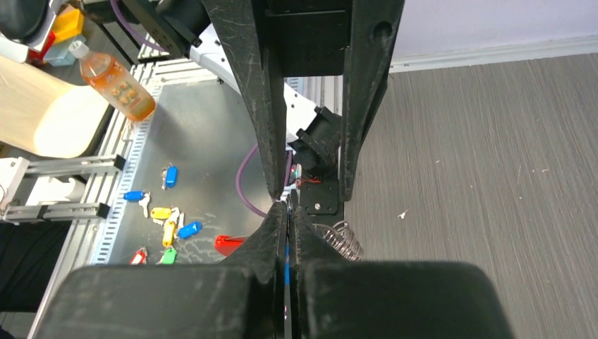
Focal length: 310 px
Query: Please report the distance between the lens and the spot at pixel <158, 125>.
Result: 74 cm or so.
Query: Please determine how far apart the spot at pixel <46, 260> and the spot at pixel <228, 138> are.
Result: ~59 cm
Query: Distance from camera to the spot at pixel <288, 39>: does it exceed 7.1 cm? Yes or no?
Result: yes
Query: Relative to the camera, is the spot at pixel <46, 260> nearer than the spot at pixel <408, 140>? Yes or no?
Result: no
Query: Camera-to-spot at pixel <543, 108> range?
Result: Estimated at 55 cm.
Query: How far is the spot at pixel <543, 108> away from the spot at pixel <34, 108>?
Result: Estimated: 187 cm.
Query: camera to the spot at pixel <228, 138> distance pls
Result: 67 cm from the camera.
